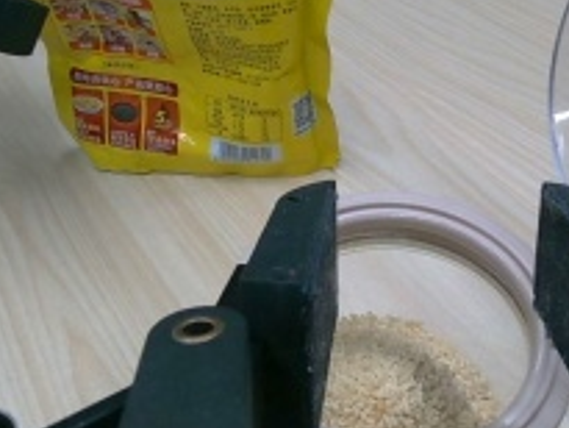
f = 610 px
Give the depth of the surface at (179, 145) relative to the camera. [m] Approximately 0.299m
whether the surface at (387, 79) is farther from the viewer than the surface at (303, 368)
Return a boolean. True
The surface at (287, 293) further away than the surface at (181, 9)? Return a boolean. False
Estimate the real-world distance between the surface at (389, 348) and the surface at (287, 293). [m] Approximately 0.108m
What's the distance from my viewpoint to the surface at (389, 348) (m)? Approximately 0.173m
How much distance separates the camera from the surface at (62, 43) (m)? Approximately 0.283m
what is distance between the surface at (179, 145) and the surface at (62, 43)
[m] Approximately 0.066m
